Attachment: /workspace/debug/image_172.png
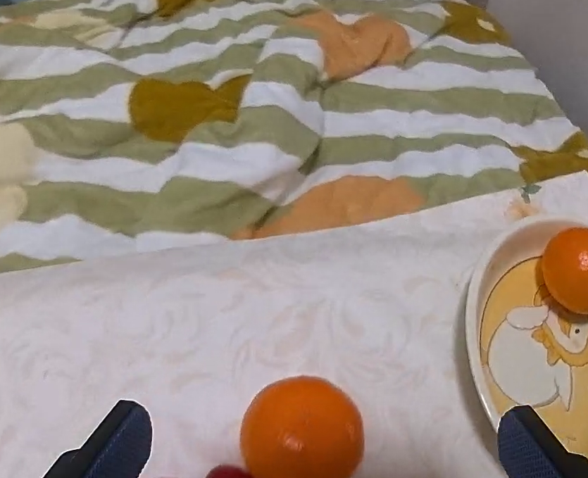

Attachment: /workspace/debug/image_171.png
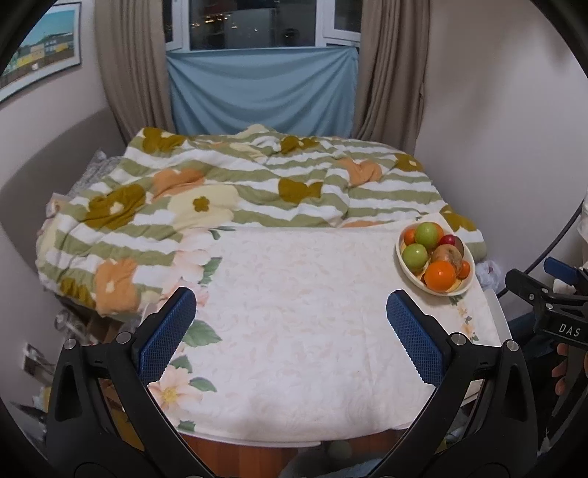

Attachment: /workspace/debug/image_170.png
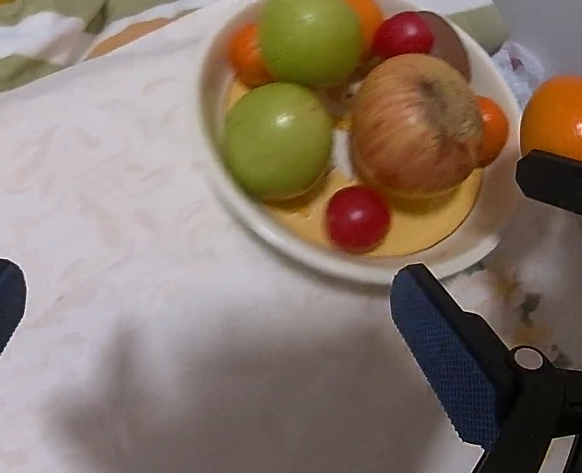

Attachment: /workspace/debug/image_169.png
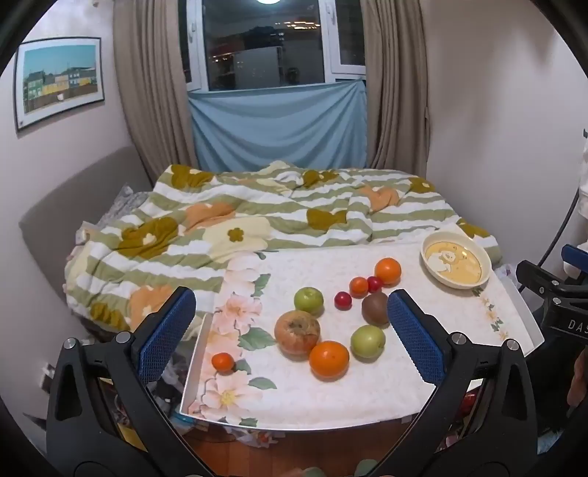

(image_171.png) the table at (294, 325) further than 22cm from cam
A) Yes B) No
A)

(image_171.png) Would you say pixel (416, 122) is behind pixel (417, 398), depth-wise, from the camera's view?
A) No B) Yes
B)

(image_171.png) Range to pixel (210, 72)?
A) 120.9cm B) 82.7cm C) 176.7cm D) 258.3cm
A)

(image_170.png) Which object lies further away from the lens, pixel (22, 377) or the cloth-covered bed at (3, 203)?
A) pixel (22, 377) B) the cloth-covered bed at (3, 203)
B)

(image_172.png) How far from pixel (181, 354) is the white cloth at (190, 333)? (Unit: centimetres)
1.4cm

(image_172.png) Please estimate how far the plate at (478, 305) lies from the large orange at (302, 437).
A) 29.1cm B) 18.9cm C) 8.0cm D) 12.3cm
D)

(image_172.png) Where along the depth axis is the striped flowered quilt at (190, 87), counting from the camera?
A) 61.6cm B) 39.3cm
A)

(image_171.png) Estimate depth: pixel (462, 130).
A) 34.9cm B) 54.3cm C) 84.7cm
C)

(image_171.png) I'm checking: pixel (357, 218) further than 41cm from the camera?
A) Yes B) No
A)

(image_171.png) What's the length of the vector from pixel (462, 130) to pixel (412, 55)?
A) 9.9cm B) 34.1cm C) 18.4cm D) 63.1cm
D)

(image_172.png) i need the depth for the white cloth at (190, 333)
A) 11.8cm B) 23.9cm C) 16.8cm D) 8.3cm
B)

